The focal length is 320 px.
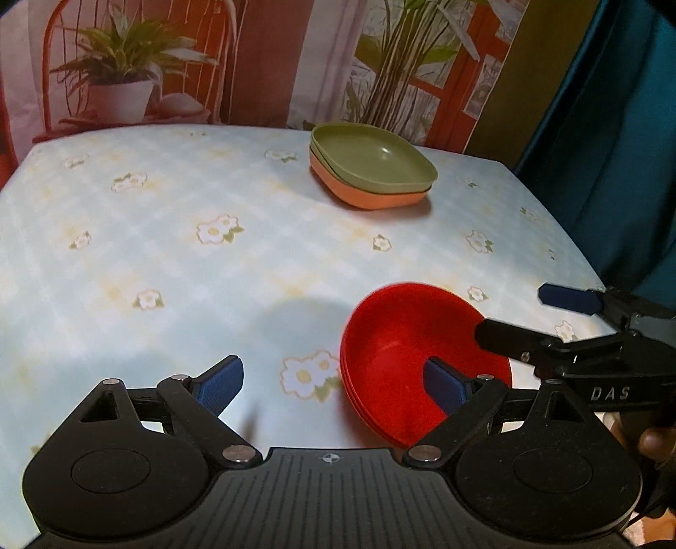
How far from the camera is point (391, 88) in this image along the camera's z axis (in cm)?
46.6

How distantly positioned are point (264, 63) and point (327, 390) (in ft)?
1.56

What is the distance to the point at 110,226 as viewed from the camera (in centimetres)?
23.2

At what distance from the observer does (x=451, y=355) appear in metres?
0.20

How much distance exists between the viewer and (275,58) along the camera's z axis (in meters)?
0.40

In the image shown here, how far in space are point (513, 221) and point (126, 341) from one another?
49.0 centimetres

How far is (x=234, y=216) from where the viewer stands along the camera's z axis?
277 mm

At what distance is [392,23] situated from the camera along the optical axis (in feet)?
1.22

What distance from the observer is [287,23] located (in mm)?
355

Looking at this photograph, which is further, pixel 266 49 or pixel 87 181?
pixel 266 49

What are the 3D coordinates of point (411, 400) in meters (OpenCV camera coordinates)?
(0.047, 0.072, 0.185)

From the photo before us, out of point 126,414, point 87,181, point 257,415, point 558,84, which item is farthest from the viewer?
point 558,84

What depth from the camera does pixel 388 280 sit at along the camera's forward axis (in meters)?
0.27

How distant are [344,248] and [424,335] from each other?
0.11m

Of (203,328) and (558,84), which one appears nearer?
(203,328)

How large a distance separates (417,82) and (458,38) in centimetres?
11.9

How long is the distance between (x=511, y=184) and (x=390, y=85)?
292 millimetres

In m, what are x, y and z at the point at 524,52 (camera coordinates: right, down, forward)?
(0.371, -0.453, 0.409)

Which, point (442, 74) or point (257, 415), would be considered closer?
point (257, 415)

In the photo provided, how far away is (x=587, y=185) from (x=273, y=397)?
23.62 inches

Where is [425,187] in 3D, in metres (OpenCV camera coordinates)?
(0.096, -0.103, 0.320)

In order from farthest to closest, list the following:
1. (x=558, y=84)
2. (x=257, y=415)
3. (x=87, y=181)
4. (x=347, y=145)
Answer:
(x=558, y=84), (x=347, y=145), (x=87, y=181), (x=257, y=415)

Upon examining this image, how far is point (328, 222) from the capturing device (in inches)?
11.89
